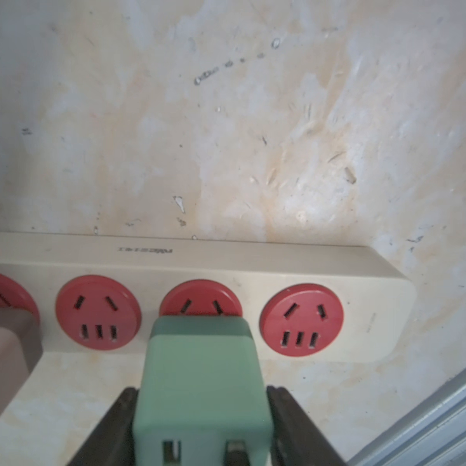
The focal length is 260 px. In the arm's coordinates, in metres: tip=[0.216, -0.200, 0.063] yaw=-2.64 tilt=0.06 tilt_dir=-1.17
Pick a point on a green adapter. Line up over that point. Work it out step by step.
Green adapter: at (202, 374)
Where the gripper would land: (197, 301)
Offset right in the picture ≈ 0.001 m
Offset up in the picture ≈ 0.015 m (measured in the arm's xy plane; from this camera angle, the point appears below the landing spot)
Picture right, in the arm's axes = (cos(yaw), sin(yaw)) = (cos(-2.64), sin(-2.64)) = (-0.877, -0.481)
Picture up, in the arm's axes = (-sin(yaw), cos(yaw)) = (0.481, -0.877)
Move = offset right × picture right + offset up × picture up = 0.001 × (-0.877, -0.481) + 0.015 × (0.481, -0.877) = (0.006, -0.014) m
Goal = tip + move = (0.216, -0.200) + (0.006, -0.014) = (0.222, -0.214) m
Length of the move = √(0.006² + (-0.014)²) = 0.015 m
Lined up before the move (within 0.02 m)? 0.015 < 0.02, so yes
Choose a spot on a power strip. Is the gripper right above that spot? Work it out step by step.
Power strip: at (219, 258)
Where the gripper would land: (197, 301)
Offset right in the picture ≈ 0.010 m
Offset up in the picture ≈ 0.035 m
Picture right, in the arm's axes = (cos(yaw), sin(yaw)) = (cos(-2.64), sin(-2.64)) = (-0.877, -0.481)
Picture up, in the arm's axes = (-sin(yaw), cos(yaw)) = (0.481, -0.877)
Move = offset right × picture right + offset up × picture up = 0.010 × (-0.877, -0.481) + 0.035 × (0.481, -0.877) = (0.008, -0.036) m
Goal = tip + move = (0.216, -0.200) + (0.008, -0.036) = (0.224, -0.236) m
Length of the move = √(0.008² + (-0.036)²) = 0.037 m
Lined up (within 0.02 m)? 0.037 ≥ 0.02, so no
